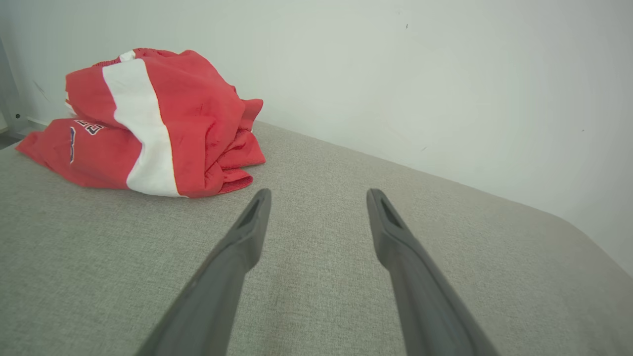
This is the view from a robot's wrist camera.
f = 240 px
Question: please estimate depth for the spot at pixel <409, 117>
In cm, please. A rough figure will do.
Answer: Approx. 58 cm.

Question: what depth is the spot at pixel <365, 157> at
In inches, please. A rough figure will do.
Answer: Approx. 17 in.

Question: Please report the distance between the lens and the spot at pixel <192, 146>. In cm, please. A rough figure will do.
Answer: Approx. 21 cm.

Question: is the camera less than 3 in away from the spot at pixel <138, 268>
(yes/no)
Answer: No.

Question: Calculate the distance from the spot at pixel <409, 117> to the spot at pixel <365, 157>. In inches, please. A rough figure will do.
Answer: Approx. 9 in.

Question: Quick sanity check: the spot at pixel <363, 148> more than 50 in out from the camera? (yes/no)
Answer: No.

